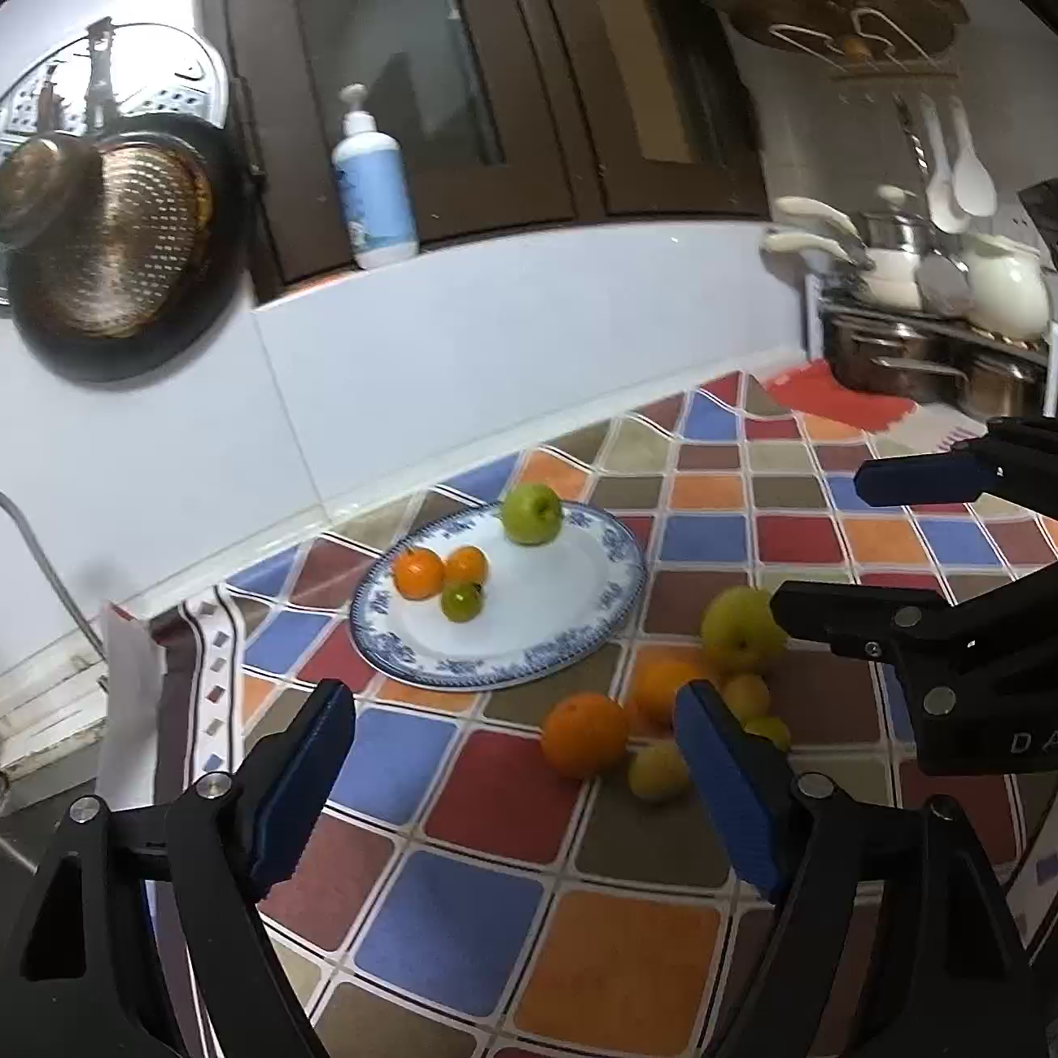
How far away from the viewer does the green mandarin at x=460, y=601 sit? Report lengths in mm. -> 333mm
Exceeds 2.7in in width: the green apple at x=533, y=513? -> no
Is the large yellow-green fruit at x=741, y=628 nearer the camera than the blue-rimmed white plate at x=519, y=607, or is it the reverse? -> the large yellow-green fruit
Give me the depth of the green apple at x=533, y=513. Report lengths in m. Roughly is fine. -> 0.38m
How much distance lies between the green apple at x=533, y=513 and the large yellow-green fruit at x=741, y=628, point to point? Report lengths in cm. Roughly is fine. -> 19cm
